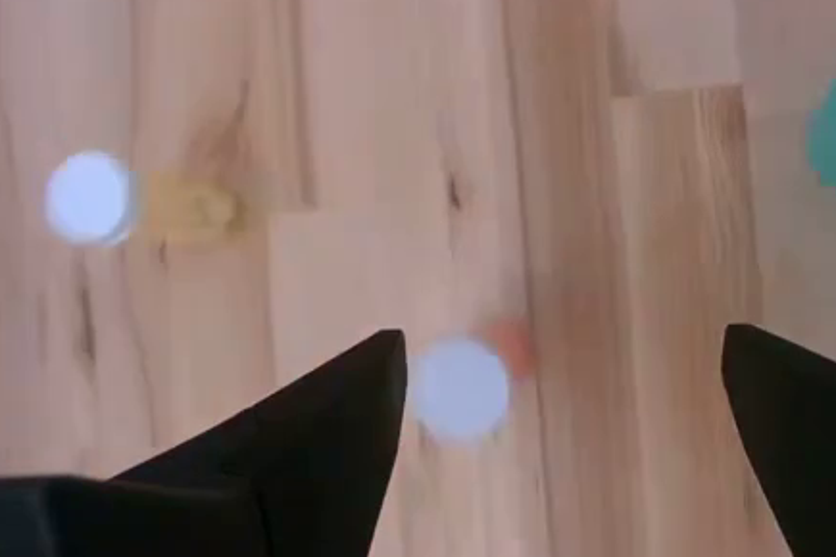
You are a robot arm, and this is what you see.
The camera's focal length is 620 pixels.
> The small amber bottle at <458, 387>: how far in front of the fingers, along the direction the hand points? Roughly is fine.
0.04 metres
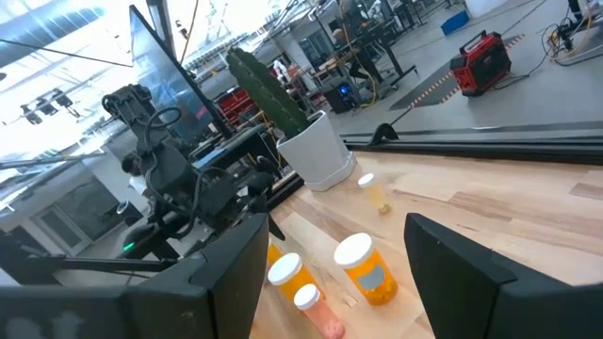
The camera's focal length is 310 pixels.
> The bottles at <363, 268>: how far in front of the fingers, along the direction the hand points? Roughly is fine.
0.16 metres
